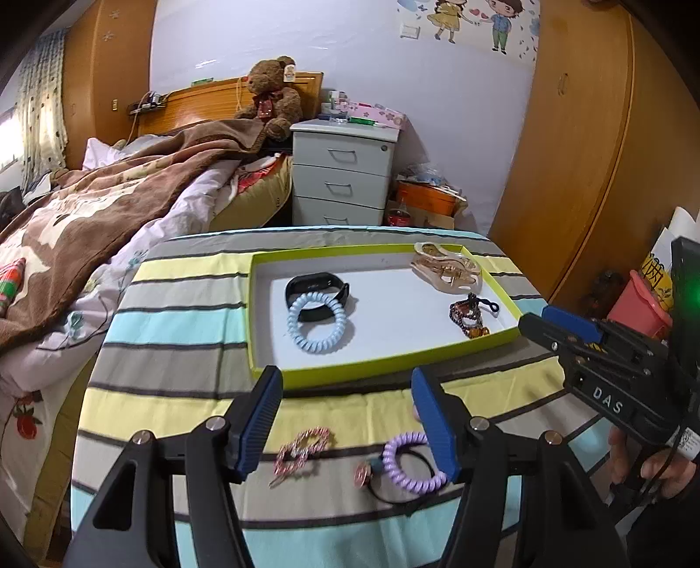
is pixel (x=204, y=391) behind pixel (x=139, y=183) depth-wise
A) Yes B) No
-> B) No
how far away is pixel (x=297, y=207) from the camera in this shot
A) 42.6 inches B) 4.1 inches C) 9.0 inches D) 19.6 inches
-> A) 42.6 inches
What's the distance to pixel (x=437, y=493) from the camera position?
A) 6.0 inches B) 11.0 inches C) 37.2 inches D) 20.2 inches
-> A) 6.0 inches
